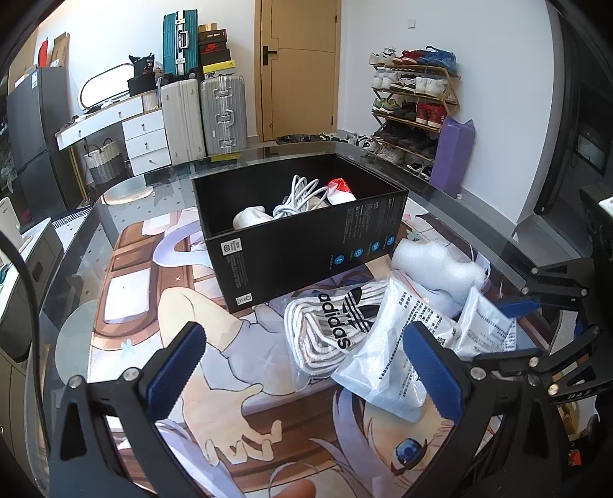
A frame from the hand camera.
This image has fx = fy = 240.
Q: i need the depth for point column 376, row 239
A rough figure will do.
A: In this image, the depth of point column 376, row 239 is roughly 21 cm.
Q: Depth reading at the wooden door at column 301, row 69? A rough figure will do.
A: The distance between the camera and the wooden door at column 301, row 69 comes out to 187 cm.
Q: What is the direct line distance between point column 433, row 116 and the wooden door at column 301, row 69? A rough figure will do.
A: A straight line from point column 433, row 116 to the wooden door at column 301, row 69 would be 152 cm long.
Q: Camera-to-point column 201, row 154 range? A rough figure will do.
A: Point column 201, row 154 sits 164 cm from the camera.
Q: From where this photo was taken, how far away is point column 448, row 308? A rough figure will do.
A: From where the picture was taken, point column 448, row 308 is about 18 cm away.
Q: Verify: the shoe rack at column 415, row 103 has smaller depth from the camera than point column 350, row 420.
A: no
